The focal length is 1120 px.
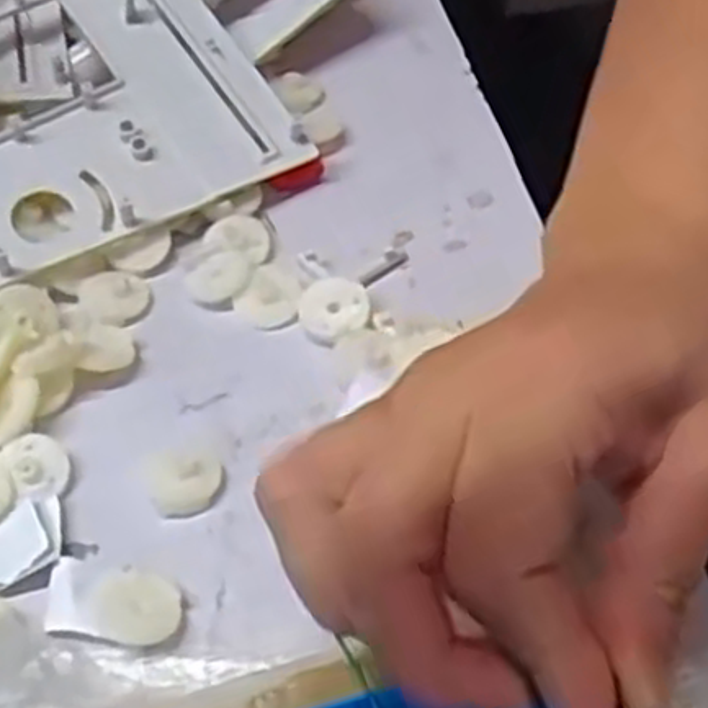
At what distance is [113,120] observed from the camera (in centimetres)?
39.7

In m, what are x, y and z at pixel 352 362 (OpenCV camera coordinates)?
(-0.001, 0.002, 0.351)

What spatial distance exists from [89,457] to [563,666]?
0.545 feet

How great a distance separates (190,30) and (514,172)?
0.135 m

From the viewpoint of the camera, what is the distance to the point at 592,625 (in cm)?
22.8

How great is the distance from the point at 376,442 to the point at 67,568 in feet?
0.358

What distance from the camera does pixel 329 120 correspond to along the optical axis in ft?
1.435

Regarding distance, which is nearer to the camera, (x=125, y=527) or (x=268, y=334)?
(x=125, y=527)

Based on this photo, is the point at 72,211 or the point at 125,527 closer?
the point at 125,527

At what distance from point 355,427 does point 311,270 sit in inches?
5.33

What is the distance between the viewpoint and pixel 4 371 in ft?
1.126

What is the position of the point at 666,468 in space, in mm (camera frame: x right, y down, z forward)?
(66, 24, 242)

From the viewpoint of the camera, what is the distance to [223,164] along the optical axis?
0.394 metres

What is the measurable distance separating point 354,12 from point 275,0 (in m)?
0.053

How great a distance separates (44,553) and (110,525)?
2.1 centimetres

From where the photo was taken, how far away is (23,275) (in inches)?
14.38

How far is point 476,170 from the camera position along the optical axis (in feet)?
1.348

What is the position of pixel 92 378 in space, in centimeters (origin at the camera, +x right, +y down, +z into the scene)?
(-8.2, 0.8, 35.0)

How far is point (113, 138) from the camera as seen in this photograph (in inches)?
15.50

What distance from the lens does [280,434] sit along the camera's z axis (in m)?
0.340

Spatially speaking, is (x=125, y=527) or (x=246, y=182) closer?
(x=125, y=527)
